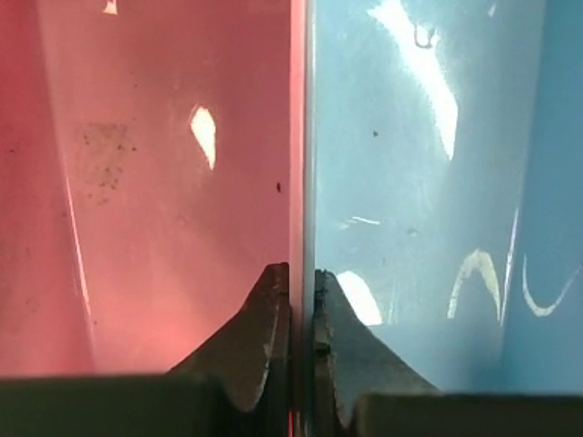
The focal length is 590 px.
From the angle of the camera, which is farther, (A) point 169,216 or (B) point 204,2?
(A) point 169,216

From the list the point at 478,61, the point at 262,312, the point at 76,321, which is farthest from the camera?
the point at 76,321

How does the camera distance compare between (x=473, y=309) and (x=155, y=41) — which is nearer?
(x=155, y=41)

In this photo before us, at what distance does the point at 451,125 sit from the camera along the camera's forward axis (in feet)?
0.556

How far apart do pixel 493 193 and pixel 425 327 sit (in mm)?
53

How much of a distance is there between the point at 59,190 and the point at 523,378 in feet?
0.519

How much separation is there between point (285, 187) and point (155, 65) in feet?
0.165

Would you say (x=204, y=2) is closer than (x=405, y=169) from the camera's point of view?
Yes

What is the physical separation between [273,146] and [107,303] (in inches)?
2.99

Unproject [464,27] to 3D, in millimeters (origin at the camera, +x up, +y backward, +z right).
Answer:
(53, -158, 48)

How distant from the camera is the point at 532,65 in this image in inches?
6.36

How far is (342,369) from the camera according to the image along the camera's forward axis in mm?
85

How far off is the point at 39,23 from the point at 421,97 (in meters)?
0.106

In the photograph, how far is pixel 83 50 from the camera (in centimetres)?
16.0

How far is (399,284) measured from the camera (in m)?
0.191

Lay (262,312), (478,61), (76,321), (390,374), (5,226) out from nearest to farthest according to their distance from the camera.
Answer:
(390,374) → (262,312) → (5,226) → (478,61) → (76,321)

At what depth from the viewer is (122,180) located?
176 mm

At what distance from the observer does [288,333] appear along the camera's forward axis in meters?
0.104

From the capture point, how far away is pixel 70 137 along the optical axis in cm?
16.9

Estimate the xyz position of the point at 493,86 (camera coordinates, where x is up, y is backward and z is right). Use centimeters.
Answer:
(3.8, -16.5, 5.8)

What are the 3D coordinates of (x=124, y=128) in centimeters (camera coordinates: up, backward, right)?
(2.6, -17.0, -4.8)

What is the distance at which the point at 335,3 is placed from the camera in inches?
6.12

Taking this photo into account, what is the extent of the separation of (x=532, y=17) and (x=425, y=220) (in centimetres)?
6.6
